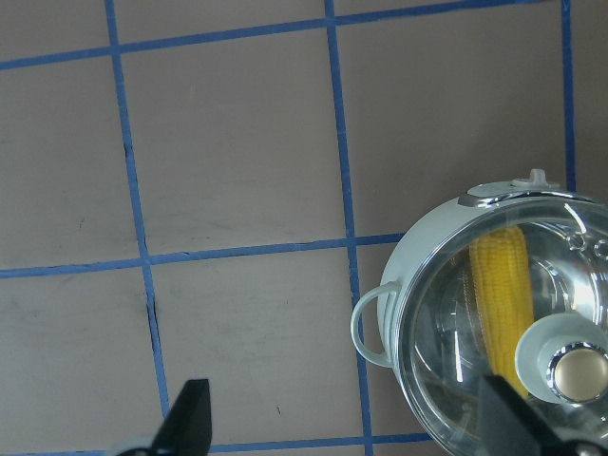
What is the true 3D distance from pixel [104, 162] to the corn at pixel [503, 279]? In inches, please. A rough figure will do.
Roughly 17 inches in a straight line.
distance from camera to pixel [333, 205]? In inches, please. A rough figure will do.
It's roughly 19 inches from the lens.
